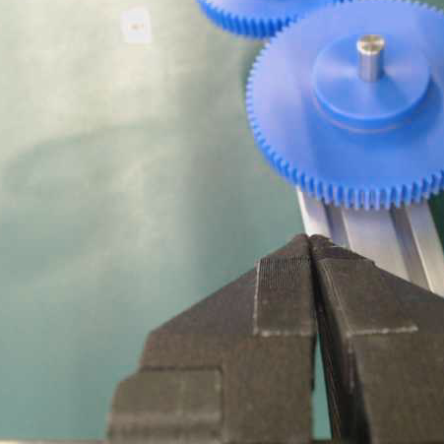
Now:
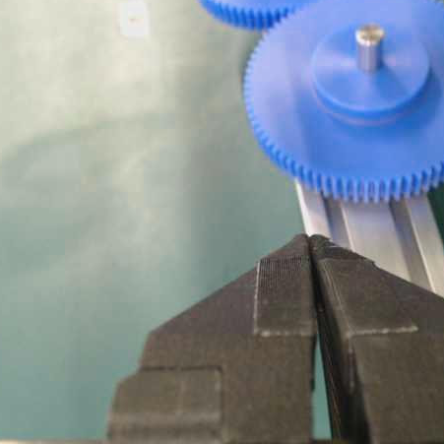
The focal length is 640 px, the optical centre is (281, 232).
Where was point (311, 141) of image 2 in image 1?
[313, 149]
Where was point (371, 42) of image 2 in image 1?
[372, 52]
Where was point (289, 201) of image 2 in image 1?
[291, 208]
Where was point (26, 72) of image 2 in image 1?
[28, 79]
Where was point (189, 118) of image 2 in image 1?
[191, 125]
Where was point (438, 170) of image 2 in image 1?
[438, 178]
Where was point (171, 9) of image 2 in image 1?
[173, 17]
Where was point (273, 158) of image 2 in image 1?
[274, 166]
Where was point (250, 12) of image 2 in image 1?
[252, 20]
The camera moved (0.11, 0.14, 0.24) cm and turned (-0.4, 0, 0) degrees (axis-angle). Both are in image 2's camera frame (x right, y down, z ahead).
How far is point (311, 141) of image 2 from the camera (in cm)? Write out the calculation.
Match in image 1: (313, 149)
Lens distortion: small
Without the rotation = (313, 149) rotated by (0.4, 0, 0) degrees = (313, 144)
Parallax in y = 144 - 141 = 3 px, too small to triangulate
Estimated depth ≈ 28.6 cm
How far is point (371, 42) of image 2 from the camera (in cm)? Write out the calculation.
Match in image 1: (372, 52)
Lens distortion: small
Without the rotation = (372, 52) rotated by (0.4, 0, 0) degrees = (372, 47)
Parallax in y = 47 - 42 = 5 px, too small to triangulate
Estimated depth ≈ 27.3 cm
